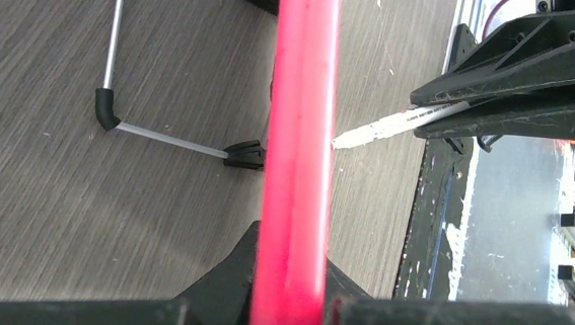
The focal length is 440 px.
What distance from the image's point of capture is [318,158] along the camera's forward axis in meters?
0.071

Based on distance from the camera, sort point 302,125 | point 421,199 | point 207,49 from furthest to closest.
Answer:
1. point 421,199
2. point 207,49
3. point 302,125

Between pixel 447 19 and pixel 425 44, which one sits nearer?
pixel 425 44

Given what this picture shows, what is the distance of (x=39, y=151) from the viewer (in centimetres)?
24.9

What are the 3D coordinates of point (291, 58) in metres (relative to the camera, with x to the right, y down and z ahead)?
(0.001, -0.018, 0.076)

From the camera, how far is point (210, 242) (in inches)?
12.60

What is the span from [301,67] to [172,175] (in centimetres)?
24.7

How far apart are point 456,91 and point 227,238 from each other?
196 mm

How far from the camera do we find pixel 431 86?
228mm

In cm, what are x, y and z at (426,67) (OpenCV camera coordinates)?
(18.4, -12.6, 58.7)

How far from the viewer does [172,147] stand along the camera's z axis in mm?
309

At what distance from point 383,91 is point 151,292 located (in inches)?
13.50

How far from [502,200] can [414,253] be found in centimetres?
28.2

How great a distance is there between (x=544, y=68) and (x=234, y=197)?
0.732 ft

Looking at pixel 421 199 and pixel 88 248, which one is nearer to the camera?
pixel 88 248

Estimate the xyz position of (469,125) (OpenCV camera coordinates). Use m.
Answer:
(0.090, -0.019, 0.219)

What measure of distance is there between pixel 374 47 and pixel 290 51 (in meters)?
0.455

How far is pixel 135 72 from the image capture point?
0.297m

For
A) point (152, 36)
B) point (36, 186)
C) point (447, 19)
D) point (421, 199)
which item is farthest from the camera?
point (447, 19)

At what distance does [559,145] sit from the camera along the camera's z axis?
958 millimetres

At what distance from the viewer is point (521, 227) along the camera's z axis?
0.752m

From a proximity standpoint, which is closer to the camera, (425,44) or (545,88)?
(545,88)

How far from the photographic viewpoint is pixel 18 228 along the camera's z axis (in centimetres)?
23.6
